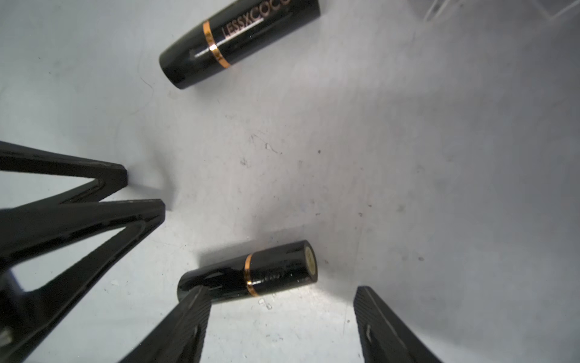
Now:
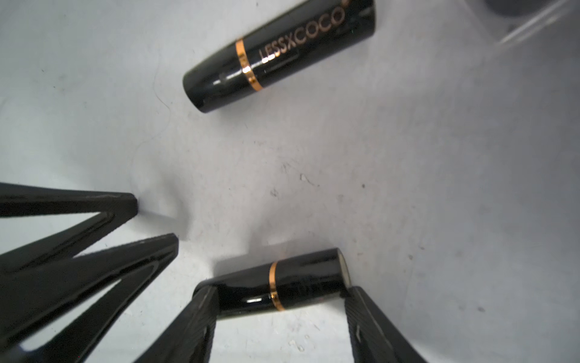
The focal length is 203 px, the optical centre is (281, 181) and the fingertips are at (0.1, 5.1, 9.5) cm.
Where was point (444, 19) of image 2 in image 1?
[382, 1]
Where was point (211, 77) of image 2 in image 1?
[183, 55]
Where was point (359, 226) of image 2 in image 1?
[316, 188]
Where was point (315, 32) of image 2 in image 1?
[268, 11]
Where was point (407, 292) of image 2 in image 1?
[358, 246]
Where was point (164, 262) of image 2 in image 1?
[151, 225]
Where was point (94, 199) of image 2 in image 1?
[86, 165]
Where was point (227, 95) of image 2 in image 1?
[198, 71]
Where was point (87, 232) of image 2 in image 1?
[79, 196]
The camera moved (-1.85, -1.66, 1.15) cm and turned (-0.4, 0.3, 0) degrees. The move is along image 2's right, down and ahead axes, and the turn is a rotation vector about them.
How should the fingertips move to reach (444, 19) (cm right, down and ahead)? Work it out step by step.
In image 1: (382, 1)
Lens distortion: small
Without the rotation = (382, 1) rotated by (0.4, -0.3, 0) degrees = (381, -1)
Shift in x = 381 - 444 = -63 px
Pixels from centre = 381 - 281 = 100 px
Depth = (focal length × move right - pixels from centre × move ahead) / shift = (203 × (-1.85) - 100 × 1.15) / (-63) = (-375.55 - 115) / (-63) = -490.55 / (-63) = 7.8 cm
Right of the camera ≈ 6.3 cm
Down from the camera ≈ -5.8 cm
From the fingertips = (right, down, depth) - fingertips = (6.3, -5.8, 7.8) - (0.1, 5.1, 9.5) = (6.2, -10.9, -1.7) cm
Would closing now pinch that exact spot? no
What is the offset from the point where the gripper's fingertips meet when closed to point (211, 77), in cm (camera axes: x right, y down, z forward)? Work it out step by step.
In image 1: (183, 55)
Lens distortion: small
Without the rotation = (183, 55) rotated by (0.4, -0.3, 0) degrees = (181, 53)
Shift in x = 181 - 211 = -30 px
Pixels from centre = 181 - 281 = -100 px
Depth = (focal length × move right - pixels from centre × move ahead) / shift = (203 × (-1.85) - (-100) × 1.15) / (-30) = (-375.55 - (-115)) / (-30) = -260.55 / (-30) = 8.7 cm
Right of the camera ≈ -3.0 cm
Down from the camera ≈ -4.2 cm
From the fingertips = (right, down, depth) - fingertips = (-3.0, -4.2, 8.7) - (0.1, 5.1, 9.5) = (-3.1, -9.3, -0.8) cm
Would closing now pinch that exact spot? no
